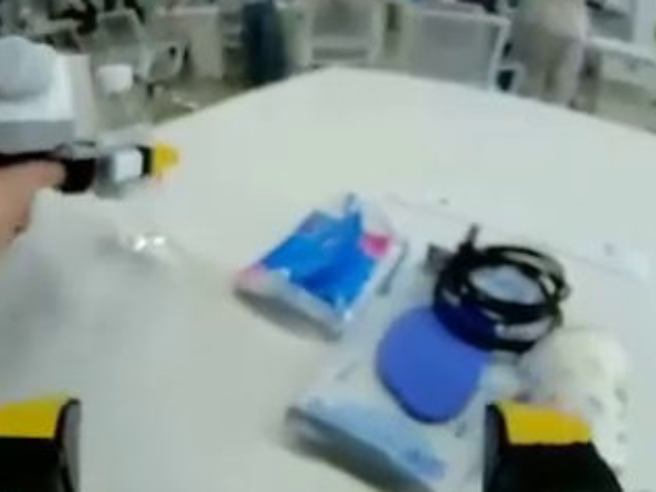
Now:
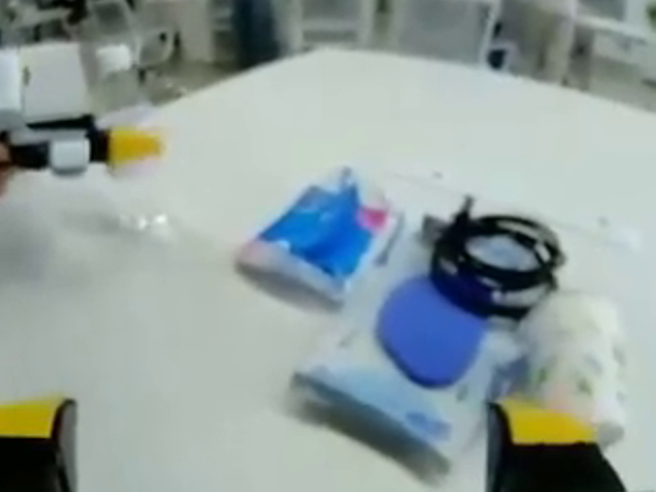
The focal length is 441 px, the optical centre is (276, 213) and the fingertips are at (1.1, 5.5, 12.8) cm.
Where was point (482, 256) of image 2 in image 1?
[486, 287]
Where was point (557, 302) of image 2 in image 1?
[561, 339]
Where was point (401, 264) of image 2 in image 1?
[403, 294]
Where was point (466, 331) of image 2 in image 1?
[467, 364]
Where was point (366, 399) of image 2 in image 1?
[362, 435]
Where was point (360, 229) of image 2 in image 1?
[362, 257]
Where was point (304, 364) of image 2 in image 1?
[300, 396]
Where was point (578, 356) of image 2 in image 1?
[580, 396]
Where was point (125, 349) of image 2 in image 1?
[121, 374]
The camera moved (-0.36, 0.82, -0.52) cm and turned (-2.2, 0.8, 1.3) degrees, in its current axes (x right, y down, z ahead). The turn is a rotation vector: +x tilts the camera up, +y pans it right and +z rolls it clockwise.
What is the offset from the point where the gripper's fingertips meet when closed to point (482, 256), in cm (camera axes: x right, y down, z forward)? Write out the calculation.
Same point in image 1: (486, 287)
Lens distortion: too large to triangulate
Depth by eye ≈ 32.2 cm
Right of the camera ≈ 16.4 cm
Down from the camera ≈ 3.4 cm
From the fingertips = (right, down, depth) - fingertips = (16.4, 3.4, 32.2) - (1.1, 5.5, 12.8) = (15.3, -2.1, 19.4) cm
Between the fingers? no
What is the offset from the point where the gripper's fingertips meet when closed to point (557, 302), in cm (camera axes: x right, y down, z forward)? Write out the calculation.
Same point in image 1: (561, 339)
Lens distortion: too large to triangulate
Depth by eye ≈ 21.1 cm
Right of the camera ≈ 16.0 cm
Down from the camera ≈ 5.1 cm
From the fingertips = (right, down, depth) - fingertips = (16.0, 5.1, 21.1) - (1.1, 5.5, 12.8) = (14.9, -0.4, 8.3) cm
Between the fingers? no
